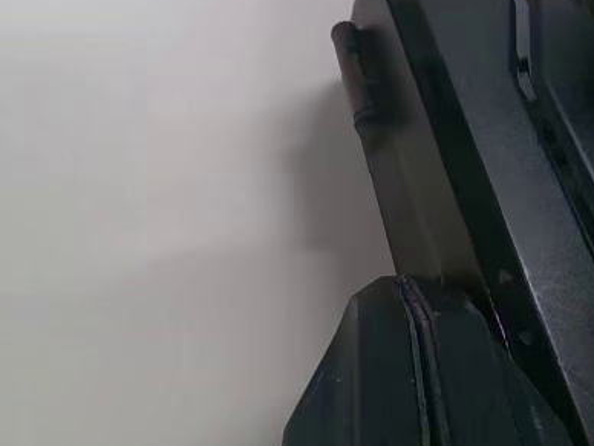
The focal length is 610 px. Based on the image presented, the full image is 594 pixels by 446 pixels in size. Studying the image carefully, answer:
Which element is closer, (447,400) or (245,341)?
(447,400)

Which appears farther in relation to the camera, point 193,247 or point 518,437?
point 193,247

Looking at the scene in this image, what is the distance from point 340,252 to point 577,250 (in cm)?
4.7

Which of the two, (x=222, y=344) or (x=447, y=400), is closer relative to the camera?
(x=447, y=400)

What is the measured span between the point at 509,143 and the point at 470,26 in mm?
32

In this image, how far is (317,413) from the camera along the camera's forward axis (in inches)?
2.49

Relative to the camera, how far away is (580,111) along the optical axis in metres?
0.111

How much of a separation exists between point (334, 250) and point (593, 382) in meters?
0.057

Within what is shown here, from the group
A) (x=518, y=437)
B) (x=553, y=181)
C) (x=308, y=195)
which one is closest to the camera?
(x=518, y=437)

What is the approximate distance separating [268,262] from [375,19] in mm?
56

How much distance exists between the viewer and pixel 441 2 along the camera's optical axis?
124mm

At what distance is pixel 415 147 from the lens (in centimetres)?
10.7

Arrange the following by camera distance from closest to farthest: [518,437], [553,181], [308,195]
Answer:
[518,437] < [553,181] < [308,195]

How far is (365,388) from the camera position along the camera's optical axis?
6.4cm

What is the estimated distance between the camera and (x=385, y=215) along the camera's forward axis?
4.65 inches

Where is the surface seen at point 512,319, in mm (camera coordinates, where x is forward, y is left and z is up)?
(82, -30, -13)

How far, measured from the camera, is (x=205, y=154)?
5.31 inches

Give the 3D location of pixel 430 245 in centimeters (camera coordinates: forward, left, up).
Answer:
(9.9, -2.2, -0.4)

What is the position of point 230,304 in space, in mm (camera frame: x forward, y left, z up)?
(115, 12, -15)

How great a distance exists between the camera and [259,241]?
123 mm

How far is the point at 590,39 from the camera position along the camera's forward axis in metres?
0.126

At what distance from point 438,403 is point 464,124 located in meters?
0.057
